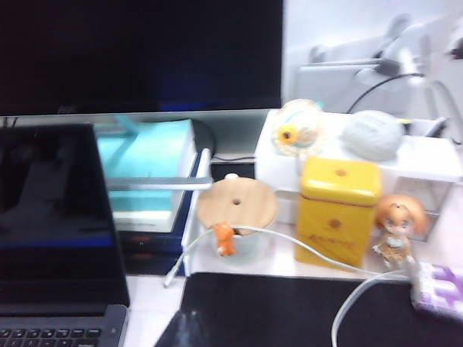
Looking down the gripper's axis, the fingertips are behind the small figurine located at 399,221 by 0.259m.
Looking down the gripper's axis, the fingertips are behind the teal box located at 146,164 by 0.358m.
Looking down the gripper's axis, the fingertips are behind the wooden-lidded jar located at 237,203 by 0.304m.
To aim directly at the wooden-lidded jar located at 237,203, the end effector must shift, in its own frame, down.
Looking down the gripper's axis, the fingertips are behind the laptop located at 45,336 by 0.172m.
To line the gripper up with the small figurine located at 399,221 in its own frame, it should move 0.205m right and 0.165m down.
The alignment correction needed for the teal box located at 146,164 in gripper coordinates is 0.104m left and 0.149m down.
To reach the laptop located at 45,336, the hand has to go left.
